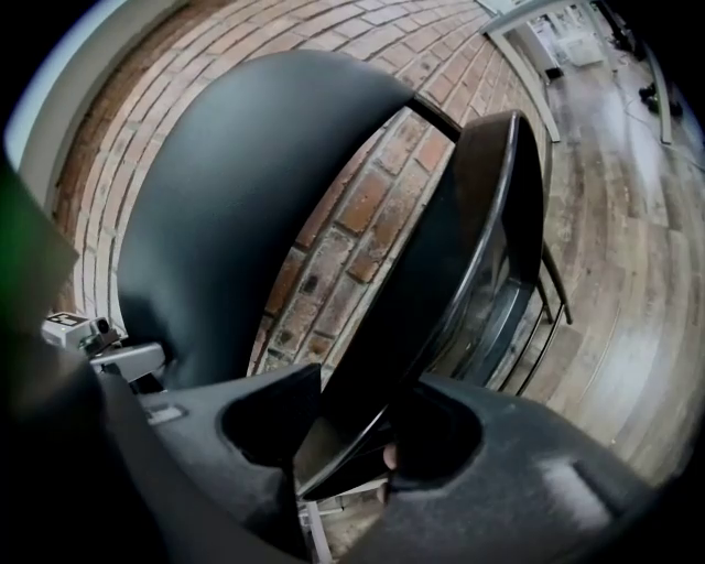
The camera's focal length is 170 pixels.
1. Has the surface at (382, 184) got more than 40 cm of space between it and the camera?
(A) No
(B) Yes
(A) No
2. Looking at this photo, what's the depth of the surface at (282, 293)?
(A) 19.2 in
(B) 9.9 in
(B) 9.9 in
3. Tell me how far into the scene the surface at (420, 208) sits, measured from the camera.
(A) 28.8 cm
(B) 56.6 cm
(A) 28.8 cm
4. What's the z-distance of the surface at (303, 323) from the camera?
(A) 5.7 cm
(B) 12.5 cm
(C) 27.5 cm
(C) 27.5 cm
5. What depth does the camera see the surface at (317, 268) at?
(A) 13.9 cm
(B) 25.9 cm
(B) 25.9 cm
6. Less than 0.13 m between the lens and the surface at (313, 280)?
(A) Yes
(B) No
(B) No
